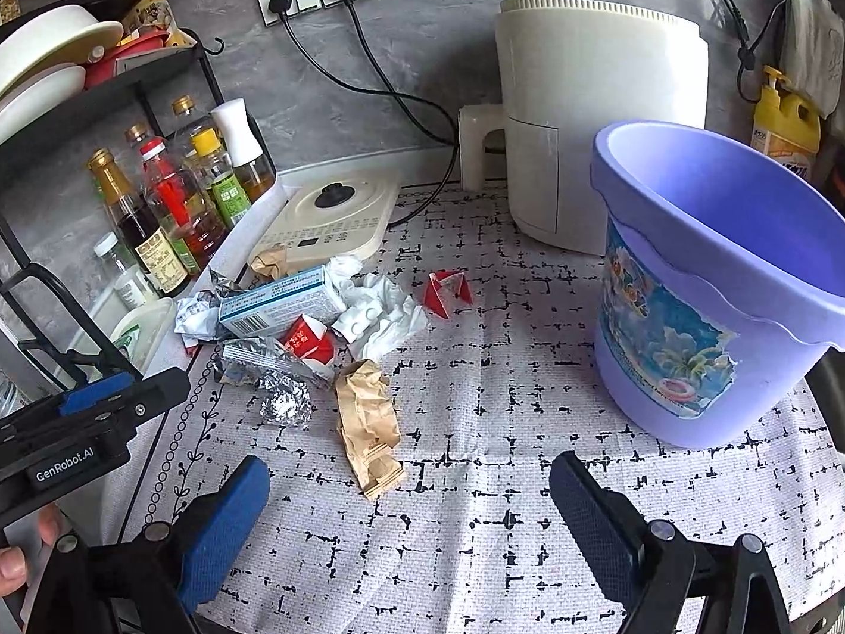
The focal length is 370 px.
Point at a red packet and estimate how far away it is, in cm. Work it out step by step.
Position in the image: (306, 339)
Endpoints: (292, 324), (331, 359)
Span in pixels = sqrt((331 - 292)^2 + (359 - 324)^2) = 52 px
Actual span: about 4.6 cm
Depth = focal length * actual span / span in pixels = 370 * 4.6 / 52 = 32.7 cm
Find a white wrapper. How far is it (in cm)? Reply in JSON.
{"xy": [381, 314], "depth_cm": 31.8}
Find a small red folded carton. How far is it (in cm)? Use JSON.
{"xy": [437, 295], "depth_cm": 30.9}
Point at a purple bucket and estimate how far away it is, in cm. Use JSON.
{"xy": [674, 361], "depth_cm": 14.9}
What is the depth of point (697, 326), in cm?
12.5
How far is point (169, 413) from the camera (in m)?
0.312
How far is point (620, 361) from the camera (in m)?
0.199
